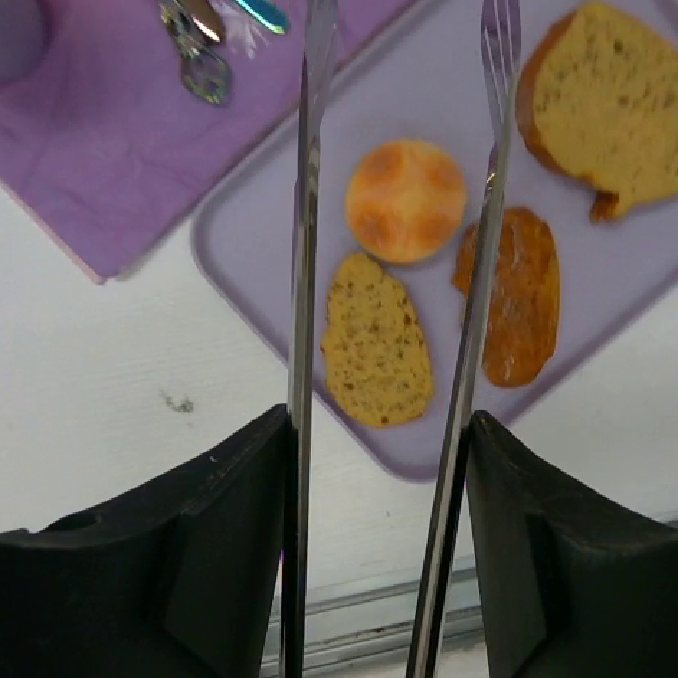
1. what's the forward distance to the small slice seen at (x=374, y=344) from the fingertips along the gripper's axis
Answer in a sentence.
Along where the gripper points, the separation between its tips and the small slice seen at (x=374, y=344) is 12.7 cm.
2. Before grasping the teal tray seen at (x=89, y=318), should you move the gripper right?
I can't tell, because I don't see any teal tray.
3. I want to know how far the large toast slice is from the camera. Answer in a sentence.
The depth of the large toast slice is 30.8 cm.
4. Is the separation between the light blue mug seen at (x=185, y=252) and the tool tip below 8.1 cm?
I don't see a light blue mug.
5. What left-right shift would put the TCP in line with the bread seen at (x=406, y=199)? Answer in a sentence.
To line the gripper up with the bread seen at (x=406, y=199), it needs to move 0.8 cm right.
